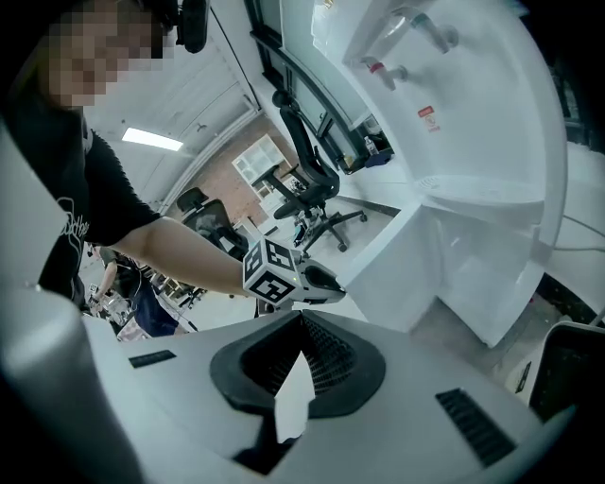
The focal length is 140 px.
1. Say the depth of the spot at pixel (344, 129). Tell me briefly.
The range from the camera to the spot at pixel (344, 129) is 121 centimetres.
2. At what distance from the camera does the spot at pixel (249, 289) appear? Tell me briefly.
Measured from the camera, the spot at pixel (249, 289) is 20 centimetres away.
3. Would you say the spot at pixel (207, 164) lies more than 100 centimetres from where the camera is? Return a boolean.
True
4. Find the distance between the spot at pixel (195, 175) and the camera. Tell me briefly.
In this image, the depth of the spot at pixel (195, 175) is roughly 291 centimetres.
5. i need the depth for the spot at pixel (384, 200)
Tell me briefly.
The camera sees the spot at pixel (384, 200) at a depth of 97 centimetres.
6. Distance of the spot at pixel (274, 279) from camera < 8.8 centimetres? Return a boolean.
False
